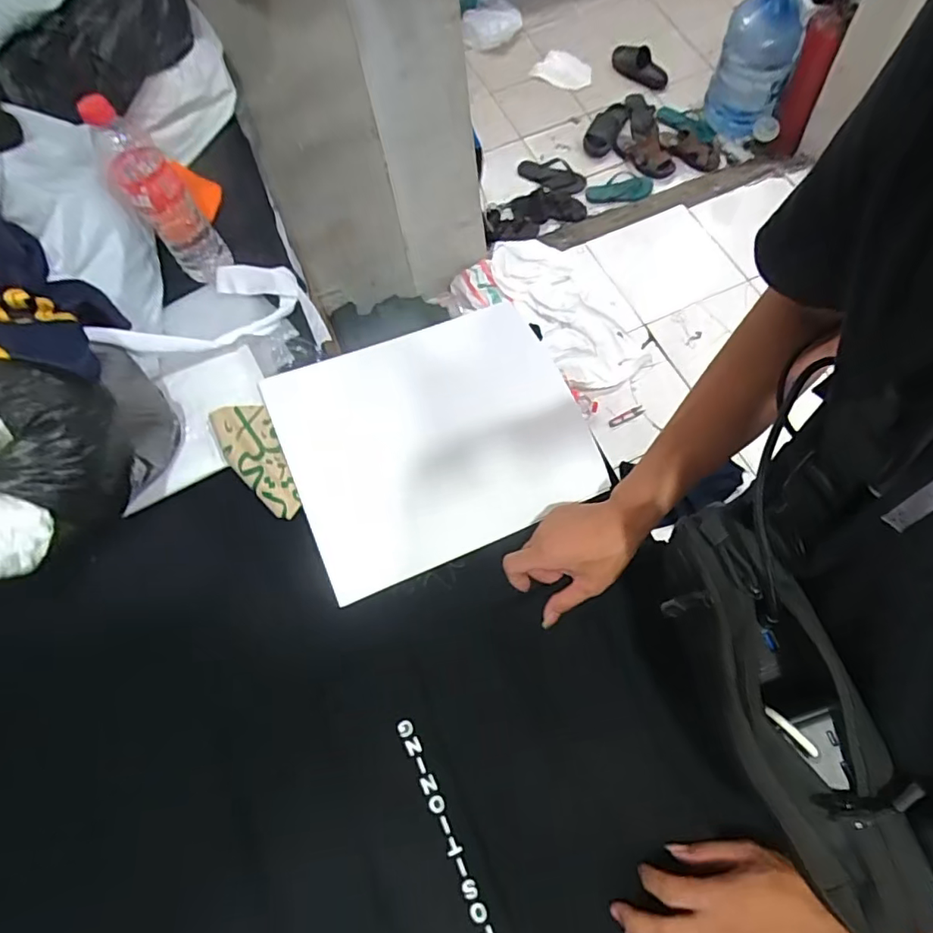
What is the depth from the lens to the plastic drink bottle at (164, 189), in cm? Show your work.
Edge pixels: (80, 99), (228, 266)
True size across the view ≈ 28.4 cm
Size in pixels = √((228 − 80)² + (266 − 99)²) = 223 px
Focal length ≈ 550 px
Depth = focal length × true size / size in pixels = 550 × 28.4 / 223 = 70.0 cm
